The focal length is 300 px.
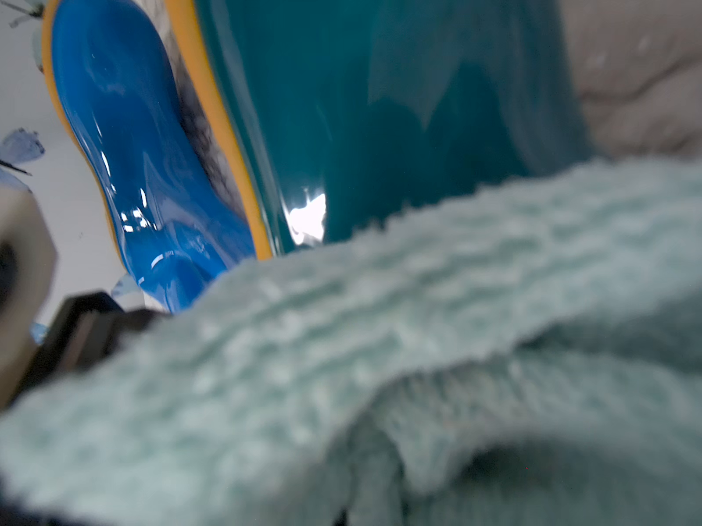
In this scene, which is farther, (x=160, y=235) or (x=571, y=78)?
(x=160, y=235)

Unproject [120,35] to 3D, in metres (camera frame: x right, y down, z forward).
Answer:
(-0.155, -0.144, 0.211)

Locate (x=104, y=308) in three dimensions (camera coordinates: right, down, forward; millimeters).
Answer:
(-103, 18, 132)

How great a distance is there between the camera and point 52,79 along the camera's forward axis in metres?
0.207

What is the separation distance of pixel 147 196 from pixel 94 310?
6.10 inches

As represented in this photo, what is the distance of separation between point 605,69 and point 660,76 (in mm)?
12

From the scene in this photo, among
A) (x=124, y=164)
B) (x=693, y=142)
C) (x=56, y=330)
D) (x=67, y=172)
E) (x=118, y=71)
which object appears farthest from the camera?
(x=67, y=172)

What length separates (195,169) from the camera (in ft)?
0.827

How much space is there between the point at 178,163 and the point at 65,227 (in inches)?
15.55

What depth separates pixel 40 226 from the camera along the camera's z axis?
7.5cm

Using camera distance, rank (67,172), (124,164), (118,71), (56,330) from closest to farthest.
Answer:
1. (56,330)
2. (118,71)
3. (124,164)
4. (67,172)

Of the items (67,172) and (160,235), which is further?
(67,172)

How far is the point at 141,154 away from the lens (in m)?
0.241

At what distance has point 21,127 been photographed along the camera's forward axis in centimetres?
44.0

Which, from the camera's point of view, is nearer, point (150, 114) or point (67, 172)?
point (150, 114)

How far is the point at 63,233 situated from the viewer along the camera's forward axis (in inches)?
19.55

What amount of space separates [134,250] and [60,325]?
0.175 m

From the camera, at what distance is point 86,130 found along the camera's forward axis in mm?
224

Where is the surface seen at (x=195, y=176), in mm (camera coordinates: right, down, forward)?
(-126, -66, 250)

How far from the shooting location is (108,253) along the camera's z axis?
538mm

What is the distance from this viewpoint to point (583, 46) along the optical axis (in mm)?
75
